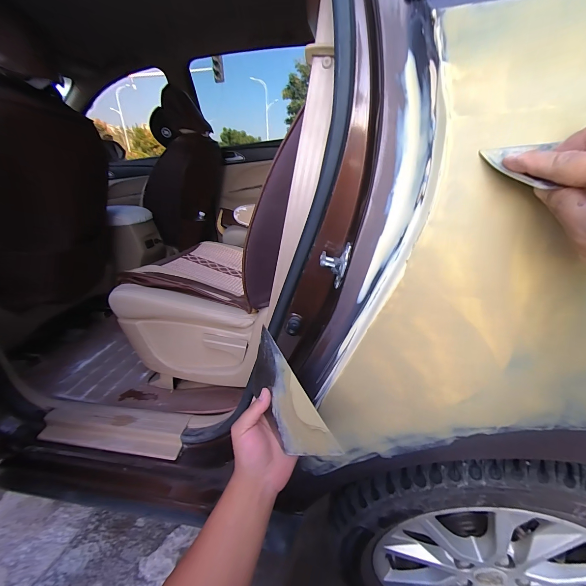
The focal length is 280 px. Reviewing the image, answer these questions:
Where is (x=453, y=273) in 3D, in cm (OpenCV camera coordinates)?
(17.2, -2.1, 30.2)

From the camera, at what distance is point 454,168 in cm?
27.6

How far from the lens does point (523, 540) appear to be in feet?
1.70

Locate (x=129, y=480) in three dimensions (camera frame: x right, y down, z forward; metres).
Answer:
(-0.425, 0.485, 0.717)

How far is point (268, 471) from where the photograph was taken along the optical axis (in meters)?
0.36

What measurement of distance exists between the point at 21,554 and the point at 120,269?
3.242ft

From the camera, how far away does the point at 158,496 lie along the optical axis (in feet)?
2.33

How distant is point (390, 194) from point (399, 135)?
6.5 cm

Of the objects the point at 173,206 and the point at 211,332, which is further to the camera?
the point at 173,206

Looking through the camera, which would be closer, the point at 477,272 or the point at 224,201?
the point at 477,272

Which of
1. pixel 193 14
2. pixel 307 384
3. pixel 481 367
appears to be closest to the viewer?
pixel 481 367

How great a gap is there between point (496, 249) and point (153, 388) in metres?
0.99

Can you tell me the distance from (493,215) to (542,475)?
417 millimetres

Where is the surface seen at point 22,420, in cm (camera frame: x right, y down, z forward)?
(-77.1, 36.2, 78.5)

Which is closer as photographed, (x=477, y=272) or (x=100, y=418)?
(x=477, y=272)

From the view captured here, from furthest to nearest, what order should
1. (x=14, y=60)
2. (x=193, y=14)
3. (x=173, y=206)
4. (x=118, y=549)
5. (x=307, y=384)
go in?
(x=193, y=14)
(x=173, y=206)
(x=118, y=549)
(x=14, y=60)
(x=307, y=384)

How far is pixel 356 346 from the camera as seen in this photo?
1.182 ft

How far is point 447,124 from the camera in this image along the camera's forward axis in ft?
0.89

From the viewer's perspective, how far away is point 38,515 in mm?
940

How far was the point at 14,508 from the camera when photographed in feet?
3.23

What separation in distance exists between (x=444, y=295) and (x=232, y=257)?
85.4cm

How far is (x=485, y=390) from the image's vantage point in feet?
1.10

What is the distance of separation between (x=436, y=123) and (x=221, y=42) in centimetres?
209.5
